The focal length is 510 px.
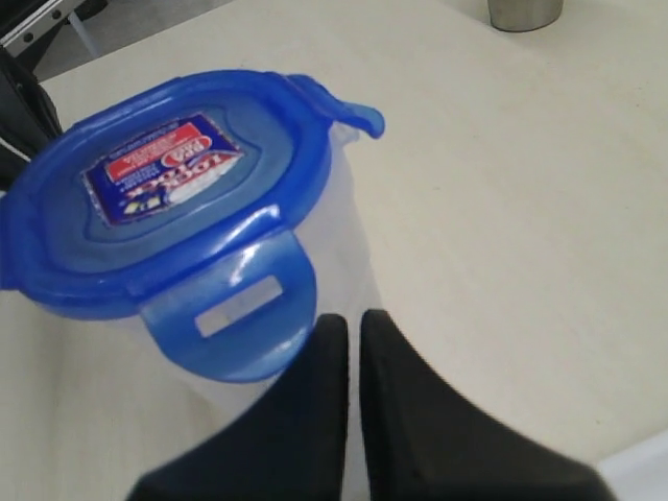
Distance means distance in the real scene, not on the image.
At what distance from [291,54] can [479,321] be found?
39.7 centimetres

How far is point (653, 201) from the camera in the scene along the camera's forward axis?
1.058 feet

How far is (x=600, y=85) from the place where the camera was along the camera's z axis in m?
0.41

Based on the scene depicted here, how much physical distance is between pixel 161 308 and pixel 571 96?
0.40 meters

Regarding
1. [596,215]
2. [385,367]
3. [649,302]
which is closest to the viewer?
[385,367]

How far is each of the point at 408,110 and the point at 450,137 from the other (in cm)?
5.7

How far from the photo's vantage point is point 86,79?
0.66 meters

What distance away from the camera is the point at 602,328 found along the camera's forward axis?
0.903 feet

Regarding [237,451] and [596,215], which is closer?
[237,451]

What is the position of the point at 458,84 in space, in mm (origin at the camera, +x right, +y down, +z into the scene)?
(112, -132, 461)

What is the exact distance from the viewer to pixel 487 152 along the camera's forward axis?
0.39 metres

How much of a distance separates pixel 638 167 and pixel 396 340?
31.8 cm

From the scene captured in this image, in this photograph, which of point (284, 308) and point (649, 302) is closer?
point (284, 308)

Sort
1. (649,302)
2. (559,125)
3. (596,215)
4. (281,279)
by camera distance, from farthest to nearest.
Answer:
(559,125) > (596,215) > (649,302) > (281,279)

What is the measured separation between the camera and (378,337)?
0.10m

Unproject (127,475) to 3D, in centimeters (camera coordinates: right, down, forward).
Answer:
(-11.3, 13.4, 28.5)

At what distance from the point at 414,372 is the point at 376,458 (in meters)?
0.02

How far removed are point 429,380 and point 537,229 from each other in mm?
274

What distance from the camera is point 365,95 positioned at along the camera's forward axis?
485 mm

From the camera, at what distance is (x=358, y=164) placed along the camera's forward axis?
418 millimetres

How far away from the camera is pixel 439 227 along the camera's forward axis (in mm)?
351

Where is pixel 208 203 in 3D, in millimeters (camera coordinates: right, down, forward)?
(-29, -7, 118)

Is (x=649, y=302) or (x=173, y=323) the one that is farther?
(x=649, y=302)
